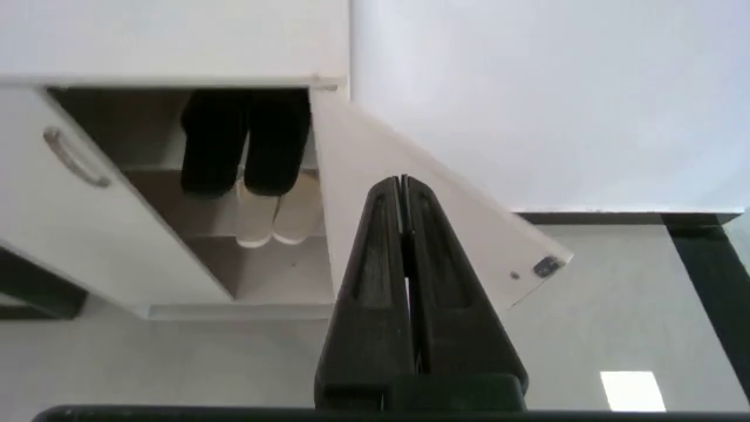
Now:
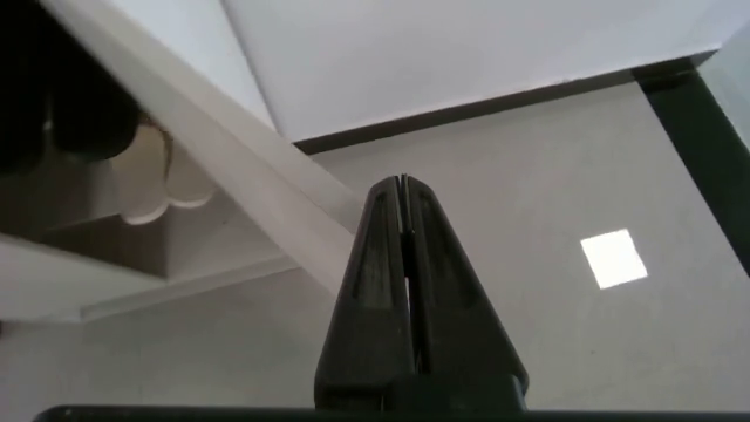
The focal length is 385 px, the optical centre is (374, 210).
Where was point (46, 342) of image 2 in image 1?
[115, 330]
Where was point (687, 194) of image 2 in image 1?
[704, 336]
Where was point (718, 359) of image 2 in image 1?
out of view
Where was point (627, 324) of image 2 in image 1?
out of view
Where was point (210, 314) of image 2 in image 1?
[254, 341]
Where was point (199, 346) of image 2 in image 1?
[238, 367]
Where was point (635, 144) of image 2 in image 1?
[658, 279]
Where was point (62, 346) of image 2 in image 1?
[126, 336]
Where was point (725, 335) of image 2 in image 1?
out of view
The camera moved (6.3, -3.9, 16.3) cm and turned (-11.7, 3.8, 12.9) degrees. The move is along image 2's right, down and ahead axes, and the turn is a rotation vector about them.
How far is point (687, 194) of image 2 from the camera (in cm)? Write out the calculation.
Match in image 1: (704, 336)
Lens distortion: small
Corrected for the turn = (704, 336) rotated by (11.7, -3.8, -12.9) degrees = (664, 183)
Disparity in x = 664 - 687 = -23 px
Pixels from centre = 664 - 374 = 290 px
Depth = (focal length * move right - pixels from centre * move ahead) / disparity = (385 * 6.3 - 290 * 16.3) / (-23) = (2425.5 - 4727) / (-23) = -2301.5 / (-23) = 100.1 cm
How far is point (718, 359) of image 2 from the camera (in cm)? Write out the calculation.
Match in image 1: out of view, so can't triangulate
Estimated depth: about 91.0 cm
